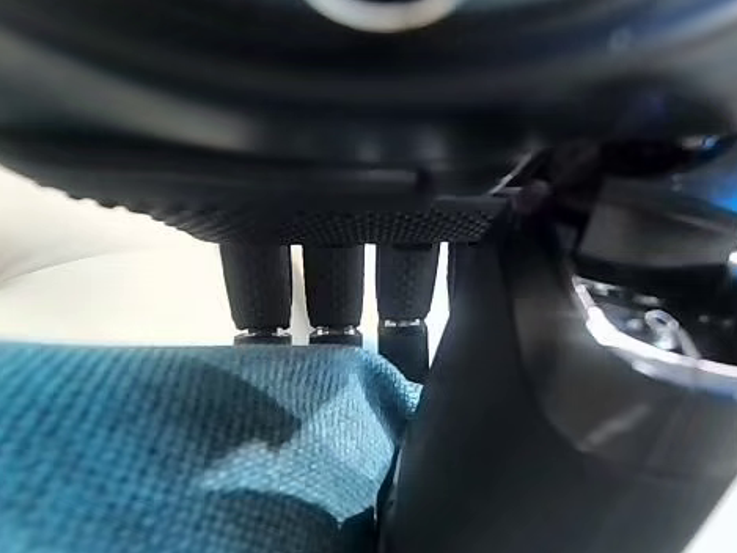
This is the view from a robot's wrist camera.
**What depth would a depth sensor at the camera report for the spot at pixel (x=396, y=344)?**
14.1 cm

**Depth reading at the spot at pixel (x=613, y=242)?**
6.7 cm

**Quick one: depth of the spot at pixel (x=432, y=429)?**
8.2 cm

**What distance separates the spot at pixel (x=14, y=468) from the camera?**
6.6 cm

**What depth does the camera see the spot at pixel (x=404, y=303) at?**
13.5 cm

